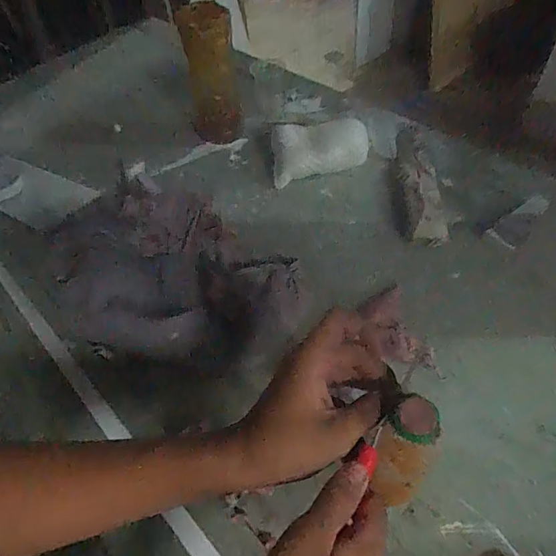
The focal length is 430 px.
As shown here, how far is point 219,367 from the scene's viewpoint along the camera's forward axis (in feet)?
1.88

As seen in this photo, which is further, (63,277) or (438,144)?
(438,144)

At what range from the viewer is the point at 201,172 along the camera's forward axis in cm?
87.3

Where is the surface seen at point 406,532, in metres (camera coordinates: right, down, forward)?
(0.128, 0.253, 0.432)

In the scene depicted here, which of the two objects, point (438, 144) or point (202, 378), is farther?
point (438, 144)

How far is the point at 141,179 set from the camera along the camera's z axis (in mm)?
871

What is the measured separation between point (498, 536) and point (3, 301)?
2.311ft

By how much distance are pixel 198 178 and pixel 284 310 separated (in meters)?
0.44

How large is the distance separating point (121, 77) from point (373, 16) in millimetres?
1021

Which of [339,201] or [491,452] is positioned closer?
[491,452]

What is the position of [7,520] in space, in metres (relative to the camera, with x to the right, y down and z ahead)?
(-0.180, 0.161, 0.289)

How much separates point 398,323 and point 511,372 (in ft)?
0.47

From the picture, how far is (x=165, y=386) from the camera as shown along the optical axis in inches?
22.68

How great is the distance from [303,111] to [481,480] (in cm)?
76.2

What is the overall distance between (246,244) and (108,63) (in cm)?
44.6

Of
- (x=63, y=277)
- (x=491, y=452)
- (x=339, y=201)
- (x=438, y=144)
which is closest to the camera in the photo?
(x=491, y=452)

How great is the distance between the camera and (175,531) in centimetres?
42.7

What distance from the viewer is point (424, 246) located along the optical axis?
2.202 feet

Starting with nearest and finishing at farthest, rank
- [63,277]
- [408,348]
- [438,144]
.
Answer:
1. [408,348]
2. [63,277]
3. [438,144]

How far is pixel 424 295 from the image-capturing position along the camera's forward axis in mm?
642

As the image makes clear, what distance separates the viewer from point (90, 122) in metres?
0.95

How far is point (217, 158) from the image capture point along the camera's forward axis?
871 mm

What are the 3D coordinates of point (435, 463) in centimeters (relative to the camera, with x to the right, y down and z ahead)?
(16.8, 19.8, 46.4)
